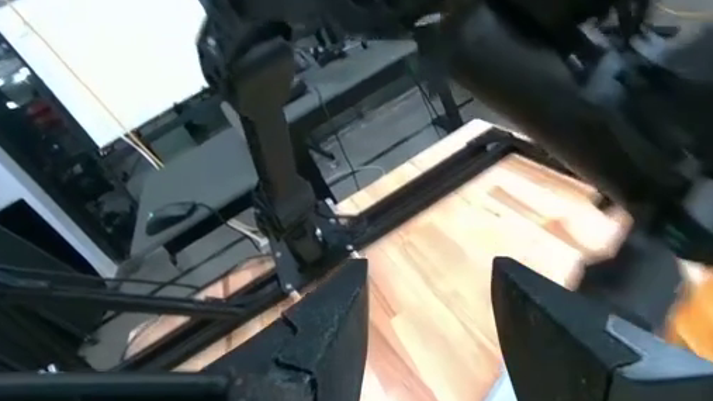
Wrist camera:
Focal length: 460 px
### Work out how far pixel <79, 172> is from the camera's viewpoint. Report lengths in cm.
The depth is 330.0 cm.

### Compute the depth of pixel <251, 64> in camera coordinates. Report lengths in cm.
The depth is 40.6 cm.

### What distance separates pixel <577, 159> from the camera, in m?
It's roughly 0.194 m from the lens.

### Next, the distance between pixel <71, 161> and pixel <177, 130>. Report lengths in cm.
About 83.0 cm.

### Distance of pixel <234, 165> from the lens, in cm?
It's about 116.1 cm away.

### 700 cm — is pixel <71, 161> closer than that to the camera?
Yes

